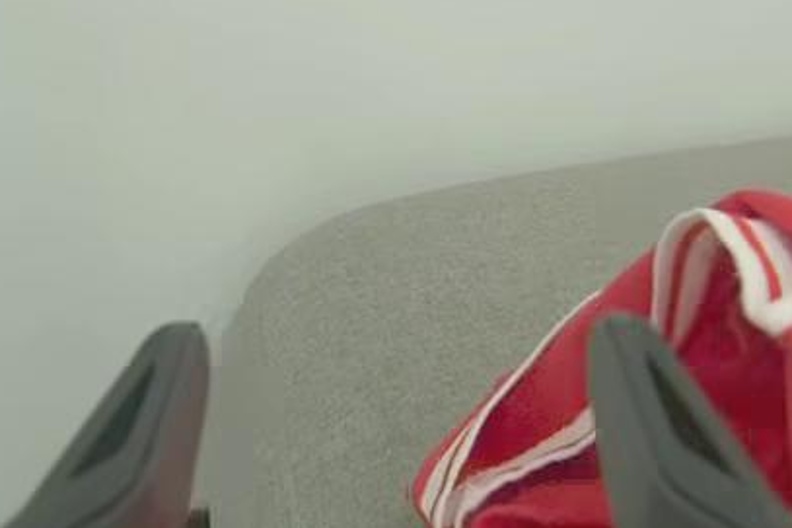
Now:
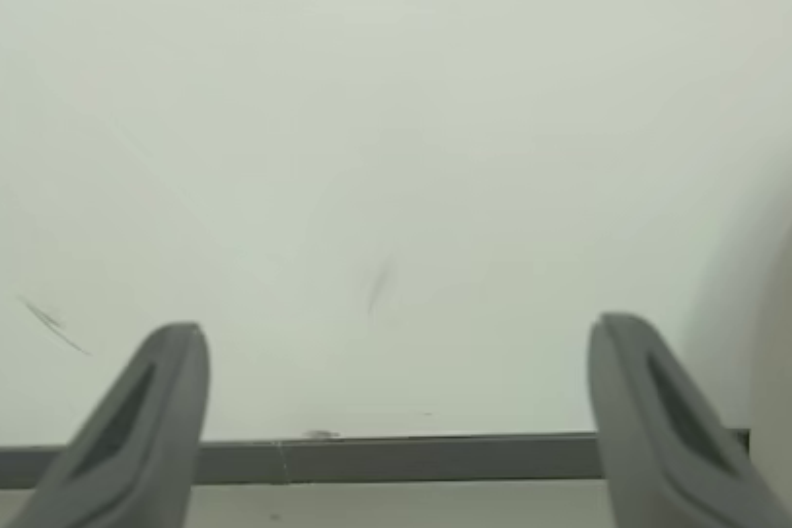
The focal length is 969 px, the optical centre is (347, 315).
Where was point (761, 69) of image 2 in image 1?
[186, 176]
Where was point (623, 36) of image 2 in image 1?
[34, 147]
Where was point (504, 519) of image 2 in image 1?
out of view
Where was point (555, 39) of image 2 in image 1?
out of view
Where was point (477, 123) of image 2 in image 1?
out of view
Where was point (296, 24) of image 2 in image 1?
out of view
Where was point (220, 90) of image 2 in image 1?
out of view
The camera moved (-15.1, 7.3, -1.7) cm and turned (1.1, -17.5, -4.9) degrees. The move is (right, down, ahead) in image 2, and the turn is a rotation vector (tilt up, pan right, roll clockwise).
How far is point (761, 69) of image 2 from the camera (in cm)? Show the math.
Same point in image 1: (186, 176)
Lens distortion: small
Without the rotation = (186, 176) rotated by (-1.1, 17.5, 4.9) degrees = (496, 195)
Disparity in x = 496 - 761 = -265 px
Pixels from centre = 496 - 347 = 149 px
Depth = (focal length · move right - pixels from centre · move ahead) / disparity = (969 · (-15.1) - 149 · (-1.7)) / (-265) = (-14631.9 - (-253.3)) / (-265) = -14378.6 / (-265) = 54.3 cm
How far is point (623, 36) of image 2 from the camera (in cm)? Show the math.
Same point in image 1: (34, 147)
Lens distortion: small
Without the rotation = (34, 147) rotated by (-1.1, 17.5, 4.9) degrees = (354, 161)
Disparity in x = 354 - 623 = -269 px
Pixels from centre = 354 - 347 = 7 px
Depth = (focal length · move right - pixels from centre · move ahead) / disparity = (969 · (-15.1) - 7 · (-1.7)) / (-269) = (-14631.9 - (-11.9)) / (-269) = -14620 / (-269) = 54.3 cm
